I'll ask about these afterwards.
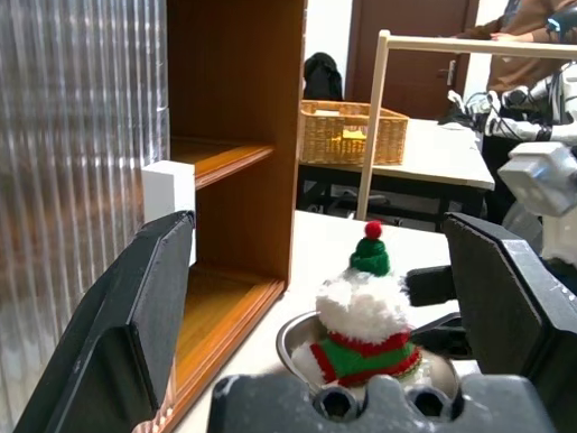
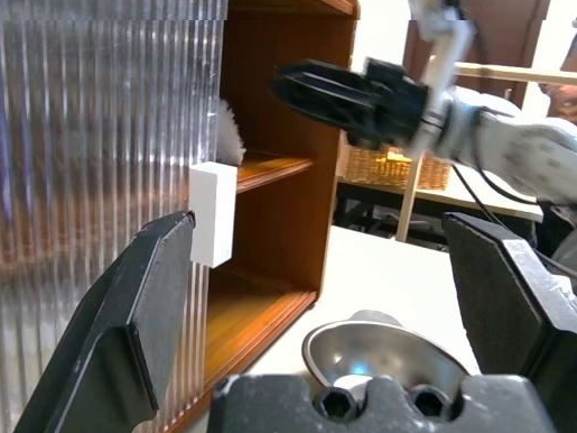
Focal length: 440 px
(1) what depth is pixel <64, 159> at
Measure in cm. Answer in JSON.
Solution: {"result_cm": 18.9}
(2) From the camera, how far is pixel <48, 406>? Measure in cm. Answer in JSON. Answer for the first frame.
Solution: {"result_cm": 6.2}
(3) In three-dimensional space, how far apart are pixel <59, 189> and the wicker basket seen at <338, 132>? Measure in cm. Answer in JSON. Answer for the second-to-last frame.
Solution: {"result_cm": 103.7}
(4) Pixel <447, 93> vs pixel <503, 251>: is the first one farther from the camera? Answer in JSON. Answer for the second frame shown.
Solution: {"result": true}
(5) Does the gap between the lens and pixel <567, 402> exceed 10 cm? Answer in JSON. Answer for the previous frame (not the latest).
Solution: {"result": false}
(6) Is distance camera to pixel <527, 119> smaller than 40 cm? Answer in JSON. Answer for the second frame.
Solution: {"result": true}
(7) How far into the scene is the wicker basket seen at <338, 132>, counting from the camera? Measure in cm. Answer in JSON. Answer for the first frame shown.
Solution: {"result_cm": 117.9}
